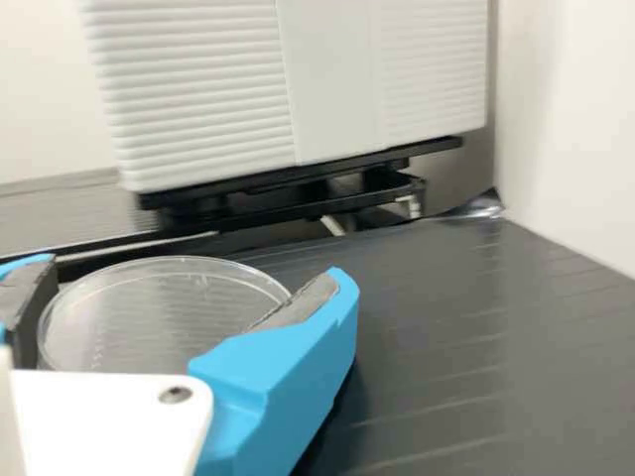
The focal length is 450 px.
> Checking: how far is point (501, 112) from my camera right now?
362 mm
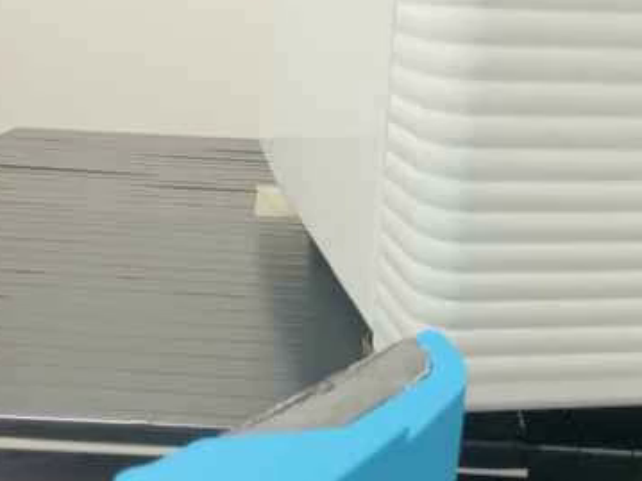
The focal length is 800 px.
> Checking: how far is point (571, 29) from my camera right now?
173 mm
